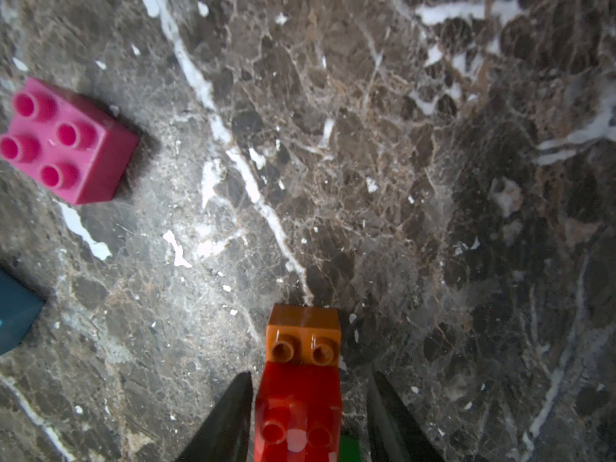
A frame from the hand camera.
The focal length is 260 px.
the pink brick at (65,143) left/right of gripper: left
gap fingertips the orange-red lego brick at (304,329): 0.019 m
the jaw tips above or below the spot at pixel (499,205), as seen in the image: below
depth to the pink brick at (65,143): 0.094 m
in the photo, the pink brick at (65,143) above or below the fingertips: above
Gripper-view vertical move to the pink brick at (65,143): up
